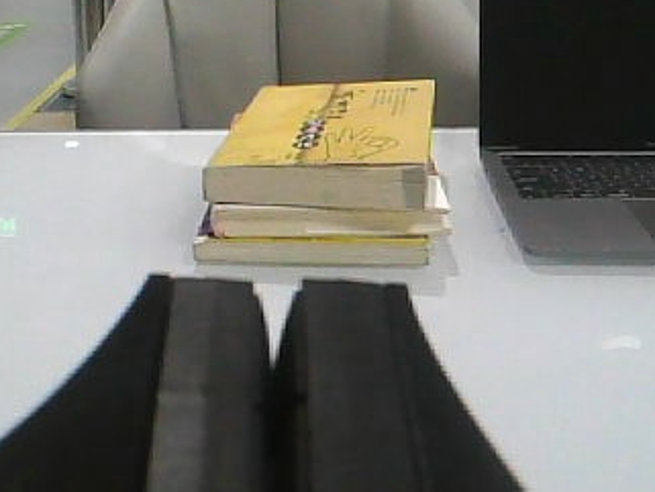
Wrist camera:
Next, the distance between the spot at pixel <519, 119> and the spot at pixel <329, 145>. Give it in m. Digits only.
0.234
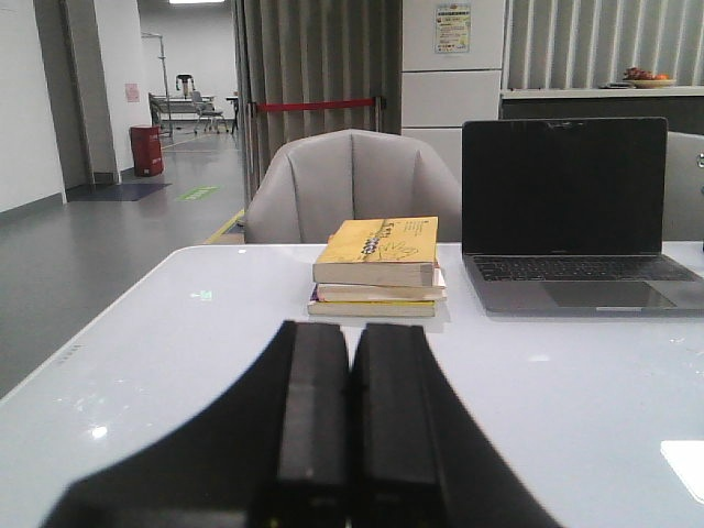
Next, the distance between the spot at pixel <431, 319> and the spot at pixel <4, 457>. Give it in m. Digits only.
0.433
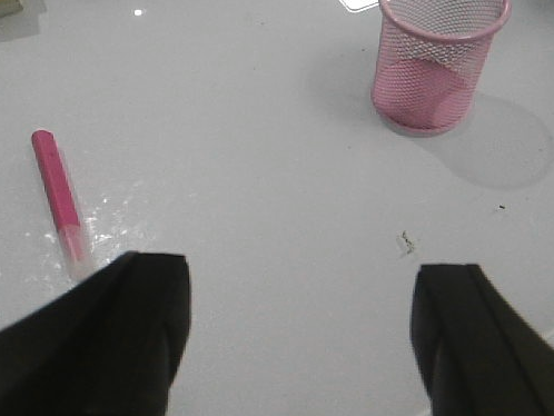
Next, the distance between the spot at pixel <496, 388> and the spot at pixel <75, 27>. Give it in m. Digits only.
0.523
